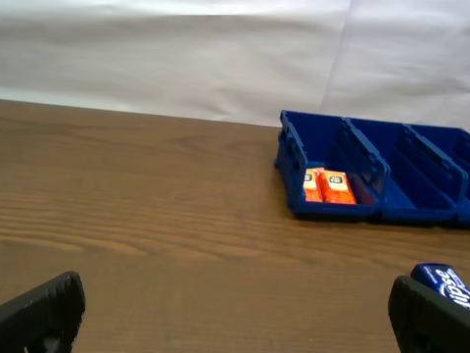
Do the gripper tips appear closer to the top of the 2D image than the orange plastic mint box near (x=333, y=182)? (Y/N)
N

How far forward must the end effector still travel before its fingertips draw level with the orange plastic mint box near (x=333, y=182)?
roughly 299 millimeters

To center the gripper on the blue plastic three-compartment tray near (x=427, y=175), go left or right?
right

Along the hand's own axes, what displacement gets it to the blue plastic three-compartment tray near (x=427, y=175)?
right: 245 millimeters, then down: 113 millimeters, then forward: 327 millimeters

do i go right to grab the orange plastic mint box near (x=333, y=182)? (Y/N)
Y

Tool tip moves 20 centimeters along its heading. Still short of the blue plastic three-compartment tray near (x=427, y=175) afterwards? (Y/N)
Y

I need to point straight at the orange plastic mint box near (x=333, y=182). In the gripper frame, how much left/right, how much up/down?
right: 113 millimeters, then down: 114 millimeters

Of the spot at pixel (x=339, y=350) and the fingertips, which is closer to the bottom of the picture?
the spot at pixel (x=339, y=350)

